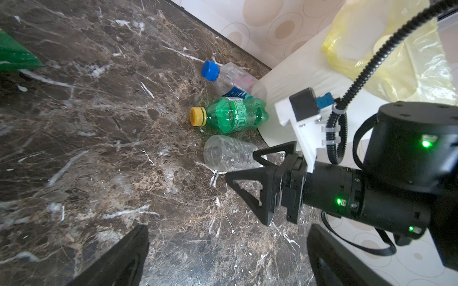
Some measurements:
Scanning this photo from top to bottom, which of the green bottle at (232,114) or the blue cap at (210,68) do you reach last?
The green bottle

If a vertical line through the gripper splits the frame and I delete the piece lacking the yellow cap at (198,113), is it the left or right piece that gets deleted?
Right

